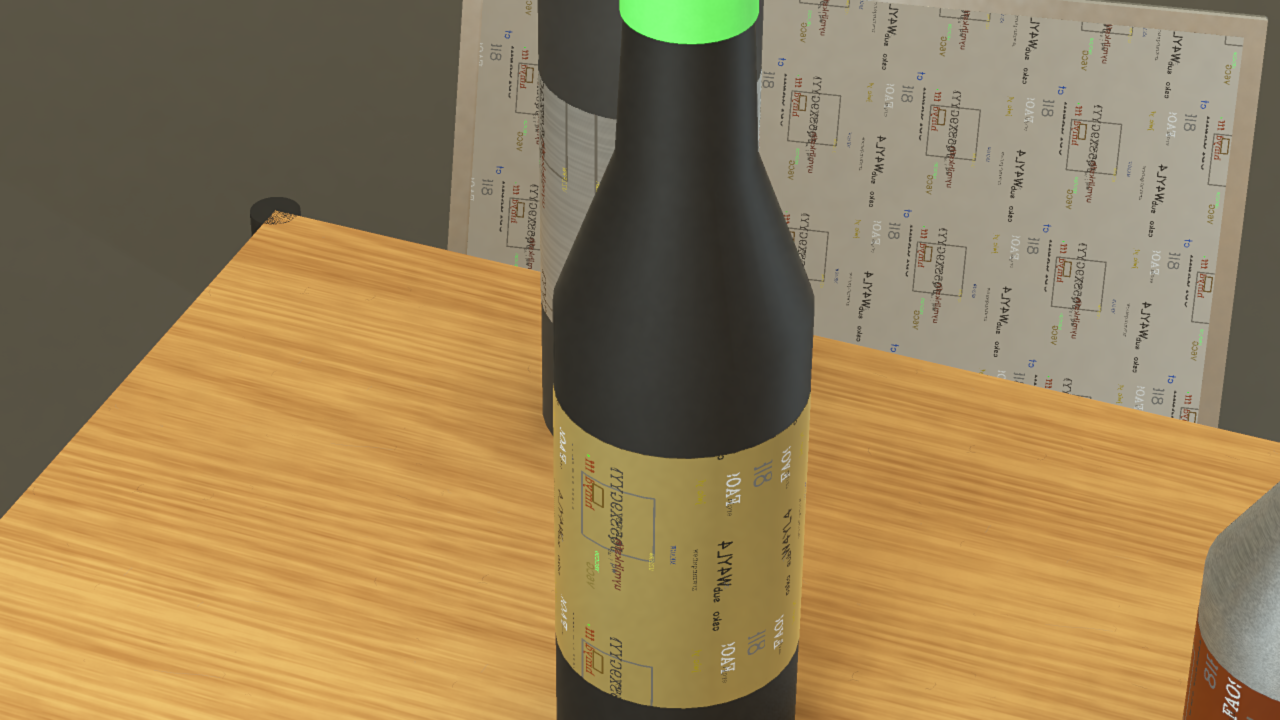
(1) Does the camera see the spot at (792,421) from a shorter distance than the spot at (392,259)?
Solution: yes
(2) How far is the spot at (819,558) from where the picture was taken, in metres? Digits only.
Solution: 0.89
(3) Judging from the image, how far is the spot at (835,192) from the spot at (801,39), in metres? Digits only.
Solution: 0.07
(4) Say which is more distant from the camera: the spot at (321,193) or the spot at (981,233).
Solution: spot at (321,193)
